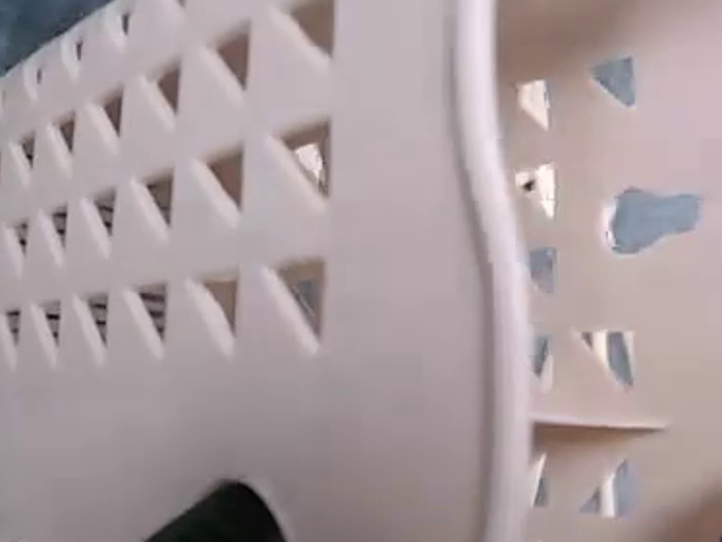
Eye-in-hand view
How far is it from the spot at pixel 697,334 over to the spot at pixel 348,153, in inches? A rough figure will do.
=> That's roughly 4 inches.
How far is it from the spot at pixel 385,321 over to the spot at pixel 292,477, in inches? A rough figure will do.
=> That's roughly 1 inch.
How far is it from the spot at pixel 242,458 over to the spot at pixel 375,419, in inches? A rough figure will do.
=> That's roughly 1 inch.
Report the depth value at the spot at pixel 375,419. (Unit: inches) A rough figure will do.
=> 4 inches.
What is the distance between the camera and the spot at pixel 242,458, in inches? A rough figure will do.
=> I'd say 4 inches.
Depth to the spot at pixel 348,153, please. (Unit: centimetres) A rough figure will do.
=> 11 centimetres.
